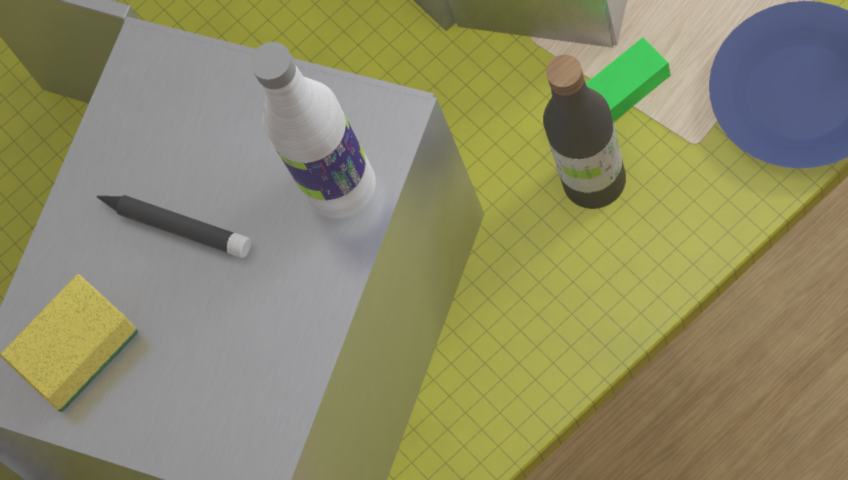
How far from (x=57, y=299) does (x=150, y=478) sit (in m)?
0.16

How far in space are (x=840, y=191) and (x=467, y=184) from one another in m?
1.04

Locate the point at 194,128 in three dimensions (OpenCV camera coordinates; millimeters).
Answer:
(-194, -94, 1798)

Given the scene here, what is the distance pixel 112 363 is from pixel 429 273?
305 millimetres

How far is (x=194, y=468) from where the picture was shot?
168.5 centimetres

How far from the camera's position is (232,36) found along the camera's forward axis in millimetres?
2120

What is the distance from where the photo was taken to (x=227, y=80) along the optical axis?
5.937 ft

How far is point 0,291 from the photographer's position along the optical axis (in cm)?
206.2

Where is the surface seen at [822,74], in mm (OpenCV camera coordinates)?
(371, -154, 1982)

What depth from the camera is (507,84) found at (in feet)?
6.71

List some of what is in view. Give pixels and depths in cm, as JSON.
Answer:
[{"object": "bottle", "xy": [582, 137], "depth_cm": 184.5}, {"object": "block", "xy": [630, 77], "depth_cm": 198.9}]

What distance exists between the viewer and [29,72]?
2097 mm

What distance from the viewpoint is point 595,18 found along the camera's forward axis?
198.6 centimetres

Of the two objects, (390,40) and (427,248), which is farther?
(390,40)

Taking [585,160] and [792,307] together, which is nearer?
[585,160]

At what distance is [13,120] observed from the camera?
6.990 feet

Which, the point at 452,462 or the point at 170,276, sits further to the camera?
the point at 452,462

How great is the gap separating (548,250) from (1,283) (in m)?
0.53
